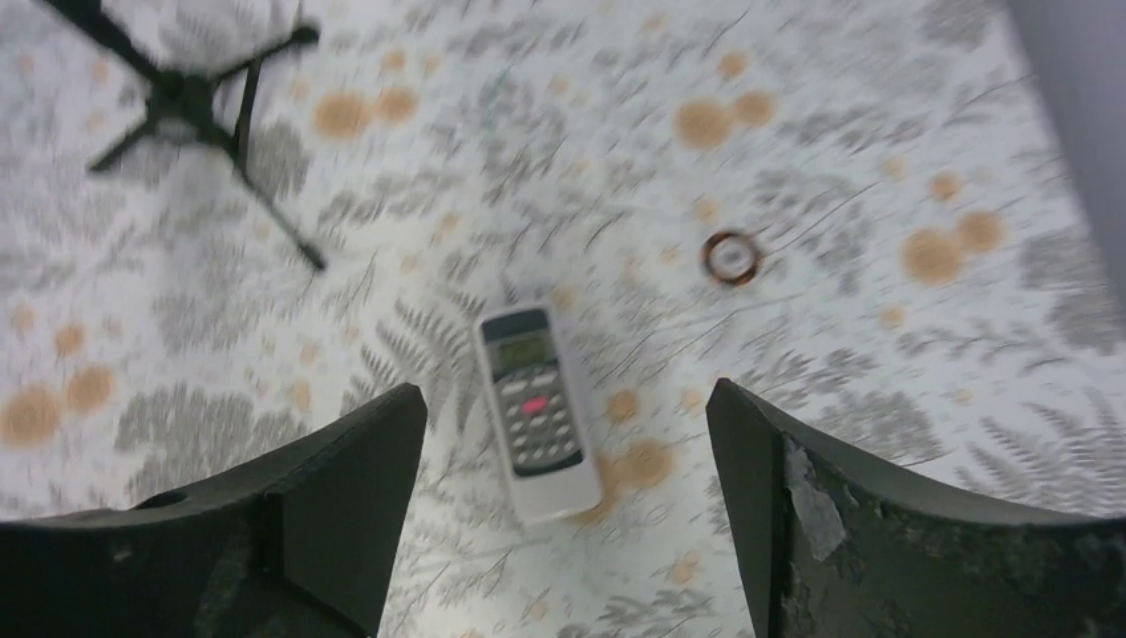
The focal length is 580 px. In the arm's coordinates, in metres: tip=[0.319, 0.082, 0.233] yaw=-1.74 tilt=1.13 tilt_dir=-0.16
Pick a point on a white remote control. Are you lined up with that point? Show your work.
White remote control: pixel (522, 352)
Spot straight below the gripper: (575, 442)
Error right in the picture ≈ -0.033 m
Error up in the picture ≈ 0.055 m
Picture right, in the arm's axes = (cos(yaw), sin(yaw)) = (cos(-1.74), sin(-1.74)) = (-0.168, -0.986)
Picture up, in the arm's axes = (-sin(yaw), cos(yaw)) = (0.986, -0.168)
Move = error right · picture right + error up · picture up = -0.033 · (-0.168, -0.986) + 0.055 · (0.986, -0.168) = (0.060, 0.023) m
Goal = tip + move = (0.319, 0.082) + (0.060, 0.023) = (0.379, 0.105) m
Length of the move = √(0.060² + 0.023²) = 0.064 m
Lined up (within 0.02 m)? 0.064 ≥ 0.02, so no
